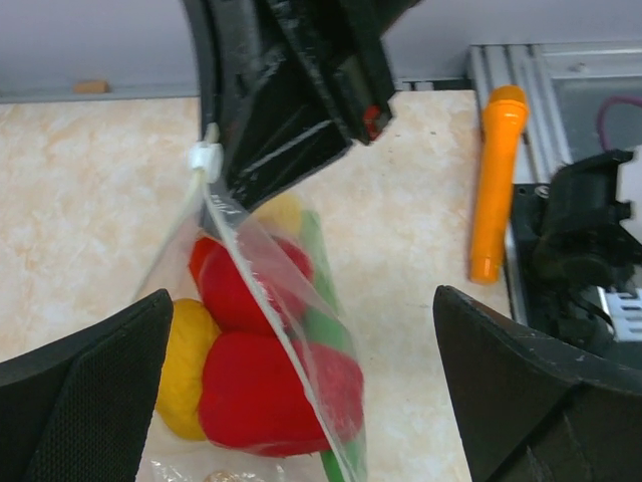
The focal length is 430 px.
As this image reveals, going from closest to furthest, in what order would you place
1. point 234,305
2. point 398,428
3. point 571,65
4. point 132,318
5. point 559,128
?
point 132,318 → point 234,305 → point 398,428 → point 559,128 → point 571,65

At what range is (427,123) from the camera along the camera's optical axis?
1.766ft

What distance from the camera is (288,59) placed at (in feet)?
0.513

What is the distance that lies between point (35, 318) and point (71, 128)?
258 mm

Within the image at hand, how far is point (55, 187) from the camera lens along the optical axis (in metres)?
0.522

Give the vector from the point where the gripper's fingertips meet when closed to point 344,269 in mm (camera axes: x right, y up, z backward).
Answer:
(30, -11, -315)

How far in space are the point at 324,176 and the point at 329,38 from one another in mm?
356

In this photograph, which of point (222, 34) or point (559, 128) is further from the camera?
point (559, 128)

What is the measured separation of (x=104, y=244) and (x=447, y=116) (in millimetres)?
438

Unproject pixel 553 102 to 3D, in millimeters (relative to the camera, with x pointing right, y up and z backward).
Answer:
(284, 169, -537)

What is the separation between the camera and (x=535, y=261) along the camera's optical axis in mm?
428

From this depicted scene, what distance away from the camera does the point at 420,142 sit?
52.7cm

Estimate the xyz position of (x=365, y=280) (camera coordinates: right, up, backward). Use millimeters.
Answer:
(46, -42, -459)

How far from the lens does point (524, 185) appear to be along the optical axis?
48.7 cm

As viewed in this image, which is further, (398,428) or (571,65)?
(571,65)

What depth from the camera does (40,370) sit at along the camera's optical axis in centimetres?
7.7

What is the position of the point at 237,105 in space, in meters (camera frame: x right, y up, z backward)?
(-0.032, 0.051, -0.162)

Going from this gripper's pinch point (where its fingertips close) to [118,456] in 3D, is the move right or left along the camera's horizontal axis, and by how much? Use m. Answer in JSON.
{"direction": "left", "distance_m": 0.044}

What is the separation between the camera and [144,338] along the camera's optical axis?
0.120 metres

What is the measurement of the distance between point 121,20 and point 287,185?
48.9 cm

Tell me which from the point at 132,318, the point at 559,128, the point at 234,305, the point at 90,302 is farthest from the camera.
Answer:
the point at 559,128

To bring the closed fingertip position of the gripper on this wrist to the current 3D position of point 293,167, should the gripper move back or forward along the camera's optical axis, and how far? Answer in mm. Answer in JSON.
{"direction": "forward", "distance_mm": 52}

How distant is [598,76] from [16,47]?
77.5 centimetres

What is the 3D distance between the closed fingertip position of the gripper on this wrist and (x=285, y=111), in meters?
0.080

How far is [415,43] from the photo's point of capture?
581mm

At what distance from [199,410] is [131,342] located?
15.3 centimetres
